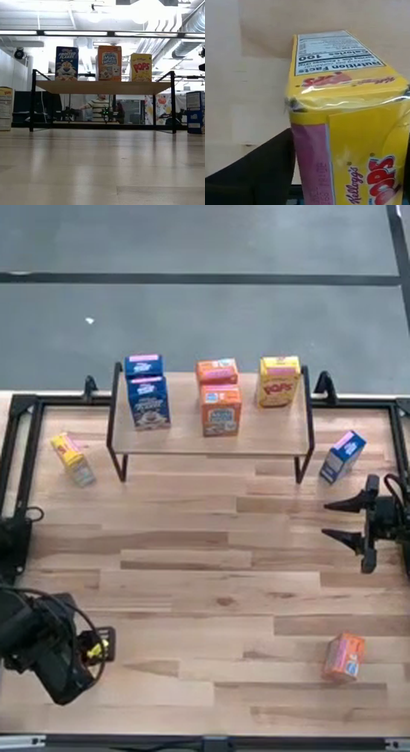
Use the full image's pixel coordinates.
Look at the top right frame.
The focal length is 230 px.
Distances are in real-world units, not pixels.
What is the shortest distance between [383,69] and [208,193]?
0.078 meters

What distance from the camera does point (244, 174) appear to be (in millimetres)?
64

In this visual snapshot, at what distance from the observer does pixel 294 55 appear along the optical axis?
128mm

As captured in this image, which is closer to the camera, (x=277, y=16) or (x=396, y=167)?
(x=396, y=167)

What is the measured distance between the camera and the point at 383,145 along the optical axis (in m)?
0.083

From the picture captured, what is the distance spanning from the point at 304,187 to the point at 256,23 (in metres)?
0.137

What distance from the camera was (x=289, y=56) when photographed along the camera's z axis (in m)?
0.195

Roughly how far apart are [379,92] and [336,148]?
25mm

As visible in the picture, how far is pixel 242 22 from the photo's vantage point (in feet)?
0.596

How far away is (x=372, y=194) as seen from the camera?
0.306 feet

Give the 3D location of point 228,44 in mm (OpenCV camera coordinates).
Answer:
(-65, -47, 190)

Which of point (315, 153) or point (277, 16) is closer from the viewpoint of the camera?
point (315, 153)

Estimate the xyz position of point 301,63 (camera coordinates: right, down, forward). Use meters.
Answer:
(-0.003, -0.019, 0.112)

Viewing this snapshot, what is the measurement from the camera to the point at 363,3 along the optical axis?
0.573 ft

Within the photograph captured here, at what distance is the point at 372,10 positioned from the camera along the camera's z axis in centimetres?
17.7

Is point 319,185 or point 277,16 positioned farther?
point 277,16

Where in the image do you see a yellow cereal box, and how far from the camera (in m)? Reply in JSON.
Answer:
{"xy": [350, 132], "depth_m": 0.080}

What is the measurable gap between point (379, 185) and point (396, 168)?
0.010m
